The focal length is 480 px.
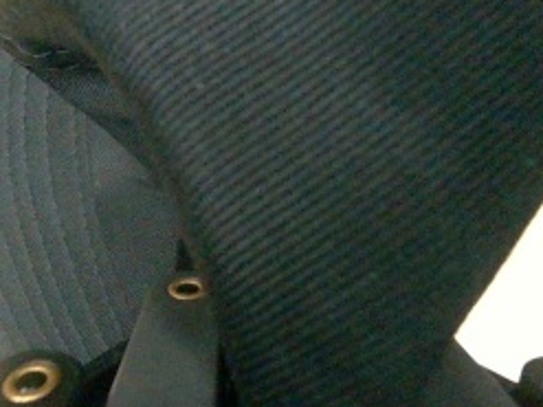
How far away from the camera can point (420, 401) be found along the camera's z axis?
0.064 meters

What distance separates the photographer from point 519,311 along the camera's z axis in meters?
0.368

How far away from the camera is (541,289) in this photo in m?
0.375

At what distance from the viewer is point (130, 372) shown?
0.064 metres
